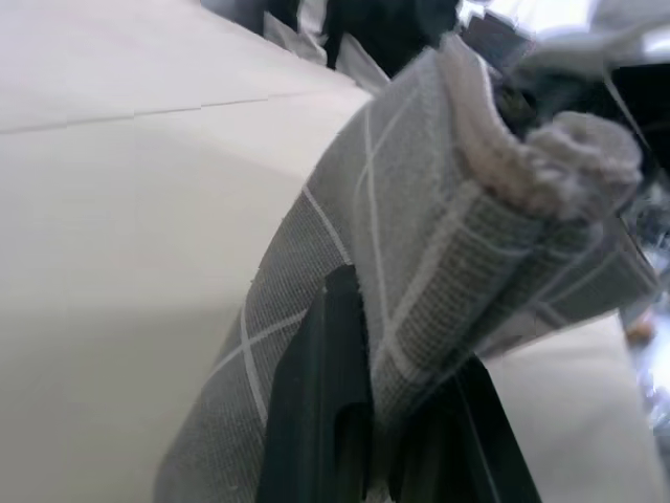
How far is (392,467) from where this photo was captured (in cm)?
6.4

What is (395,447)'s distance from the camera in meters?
0.063

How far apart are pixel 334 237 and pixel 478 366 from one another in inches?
1.85

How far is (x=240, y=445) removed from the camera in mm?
80

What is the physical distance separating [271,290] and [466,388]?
2.26 inches

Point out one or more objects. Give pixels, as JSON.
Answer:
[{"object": "flat grey plaid fabric pouch", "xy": [419, 272]}]

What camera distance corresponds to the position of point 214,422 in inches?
3.54

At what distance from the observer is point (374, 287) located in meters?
0.067

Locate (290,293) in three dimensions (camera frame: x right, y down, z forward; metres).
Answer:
(-0.011, 0.010, 0.101)

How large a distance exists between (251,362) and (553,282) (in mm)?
65

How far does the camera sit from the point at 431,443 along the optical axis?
5.9 cm

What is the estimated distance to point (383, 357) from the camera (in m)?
0.061

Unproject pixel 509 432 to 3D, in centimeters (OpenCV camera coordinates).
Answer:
(2.5, 2.5, 5.8)

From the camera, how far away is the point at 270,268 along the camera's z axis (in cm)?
11.2

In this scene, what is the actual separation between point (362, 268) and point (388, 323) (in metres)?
0.016

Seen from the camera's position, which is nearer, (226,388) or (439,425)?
(439,425)

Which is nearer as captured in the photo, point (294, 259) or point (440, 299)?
point (440, 299)

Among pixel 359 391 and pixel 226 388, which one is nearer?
pixel 359 391
